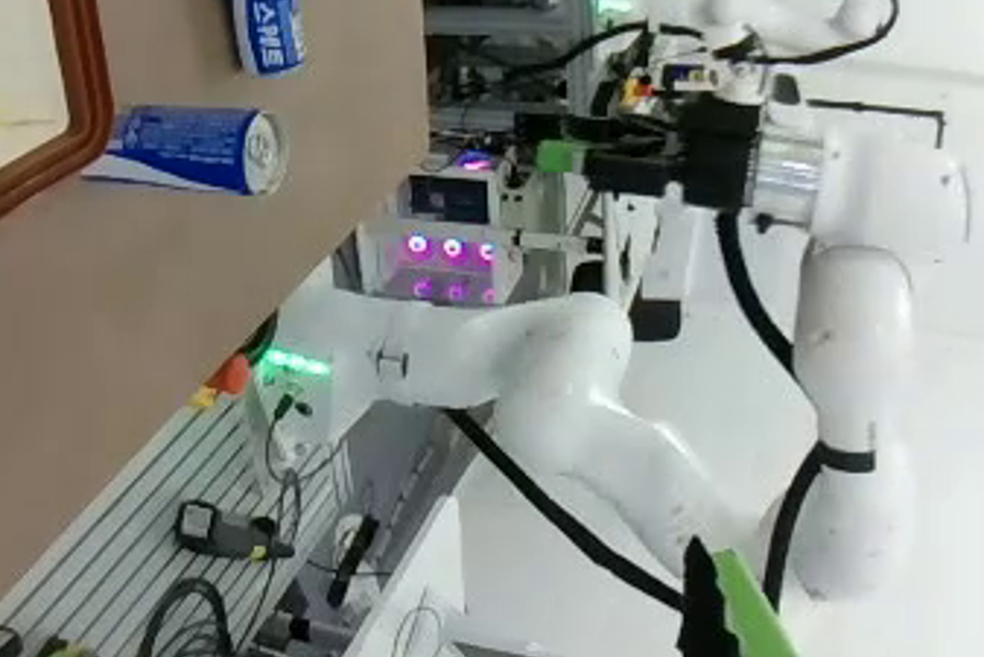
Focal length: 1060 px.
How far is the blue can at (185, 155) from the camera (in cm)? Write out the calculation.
Actual size ~ 4.8 cm
Opposite edges: (183, 189), (189, 110)
Apparent size = sqrt((189 - 183)**2 + (189 - 110)**2) = 79 px
Distance = focal length * actual size / apparent size = 1060 * 4.8 / 79 = 64.4 cm
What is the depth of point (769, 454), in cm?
405.1
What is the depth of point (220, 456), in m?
1.17
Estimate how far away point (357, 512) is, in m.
3.60
